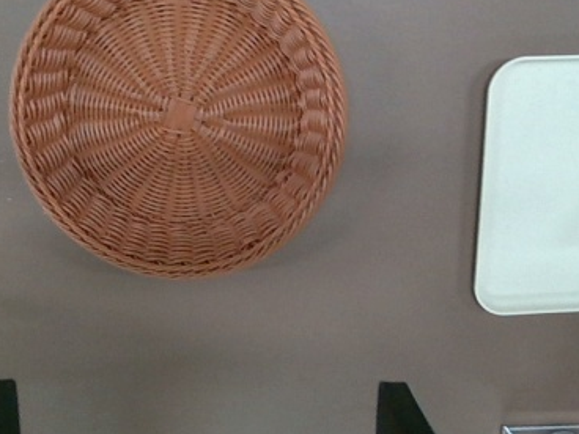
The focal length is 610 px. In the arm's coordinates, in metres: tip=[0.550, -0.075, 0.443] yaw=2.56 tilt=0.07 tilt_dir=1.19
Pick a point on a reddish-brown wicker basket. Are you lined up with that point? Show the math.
Reddish-brown wicker basket: at (178, 110)
Where the gripper would land: (226, 145)
Gap right in the image ≈ -0.044 m
Gap up in the image ≈ 0.034 m
Image right, in the arm's axes = (cos(yaw), sin(yaw)) = (cos(2.56), sin(2.56)) = (-0.836, 0.549)
Image up, in the arm's axes = (-sin(yaw), cos(yaw)) = (-0.549, -0.836)
Move = gap right × image right + gap up × image up = -0.044 × (-0.836, 0.549) + 0.034 × (-0.549, -0.836) = (0.018, -0.053) m
Target = tip + move = (0.550, -0.075) + (0.018, -0.053) = (0.568, -0.128) m
Distance to move = √(0.018² + (-0.053)²) = 0.056 m
Lined up (within 0.02 m)? 0.056 ≥ 0.02, so no
